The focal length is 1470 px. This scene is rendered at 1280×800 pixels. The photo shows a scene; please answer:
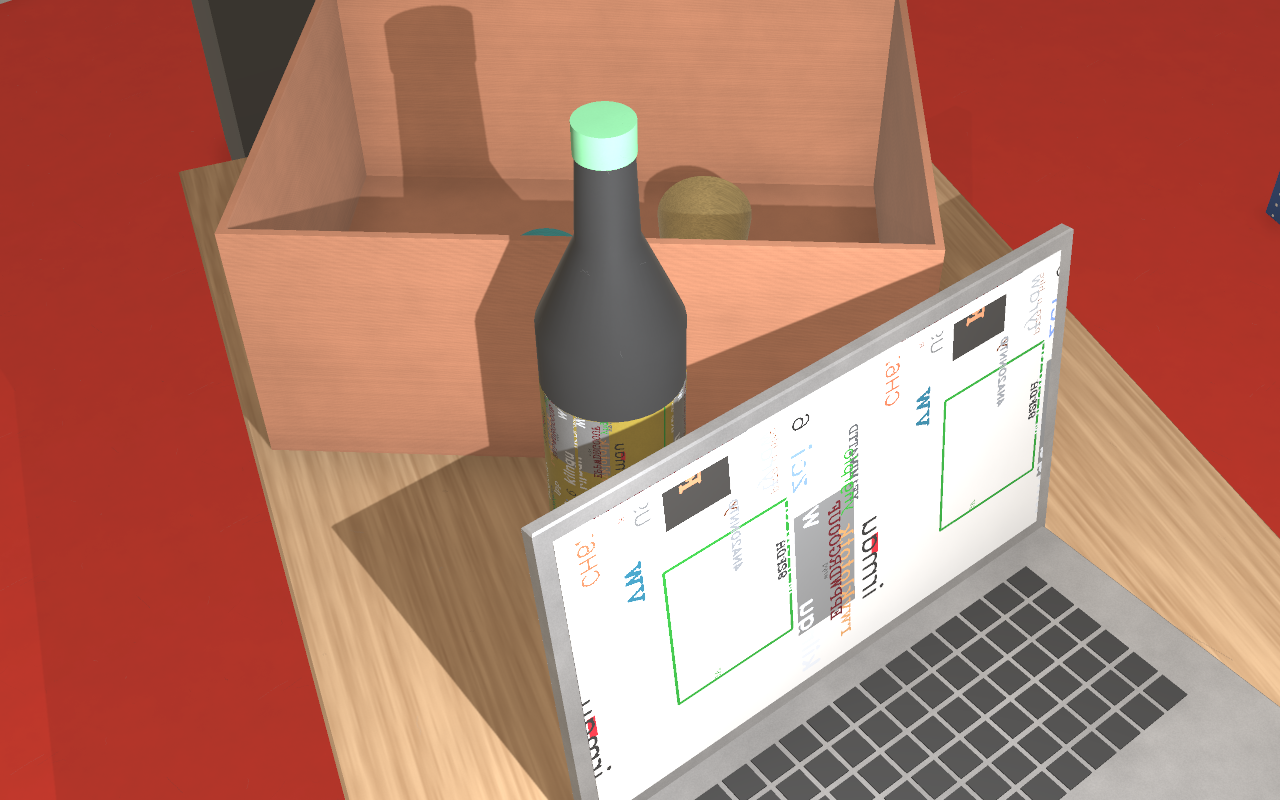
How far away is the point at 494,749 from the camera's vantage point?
0.767 metres

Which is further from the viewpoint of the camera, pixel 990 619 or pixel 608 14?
pixel 608 14

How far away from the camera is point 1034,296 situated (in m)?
0.743

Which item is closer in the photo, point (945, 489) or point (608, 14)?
point (945, 489)

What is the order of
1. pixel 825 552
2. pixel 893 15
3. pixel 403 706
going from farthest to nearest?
pixel 893 15
pixel 403 706
pixel 825 552

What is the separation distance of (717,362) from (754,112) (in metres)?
0.297

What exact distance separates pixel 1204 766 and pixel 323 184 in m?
0.663

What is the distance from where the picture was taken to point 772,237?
107.6 cm

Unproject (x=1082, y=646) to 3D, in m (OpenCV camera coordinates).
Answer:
(0.239, 0.133, 0.795)

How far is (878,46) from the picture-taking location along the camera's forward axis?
40.93 inches

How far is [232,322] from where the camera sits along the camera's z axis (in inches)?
40.14

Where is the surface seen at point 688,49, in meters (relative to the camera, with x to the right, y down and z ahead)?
(0.035, -0.250, 1.049)

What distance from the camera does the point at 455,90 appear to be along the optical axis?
1083mm

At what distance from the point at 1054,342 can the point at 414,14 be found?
1.714 feet

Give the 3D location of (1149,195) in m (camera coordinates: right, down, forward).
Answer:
(0.907, -0.364, 2.618)

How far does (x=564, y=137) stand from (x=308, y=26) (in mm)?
215

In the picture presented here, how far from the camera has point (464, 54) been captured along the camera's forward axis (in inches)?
41.81

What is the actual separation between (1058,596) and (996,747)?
110 millimetres

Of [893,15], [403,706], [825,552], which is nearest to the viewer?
[825,552]

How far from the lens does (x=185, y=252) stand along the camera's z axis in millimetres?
2535

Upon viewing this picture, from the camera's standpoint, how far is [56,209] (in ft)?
8.633

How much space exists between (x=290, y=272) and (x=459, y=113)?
12.20 inches

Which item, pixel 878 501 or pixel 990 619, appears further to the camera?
pixel 990 619
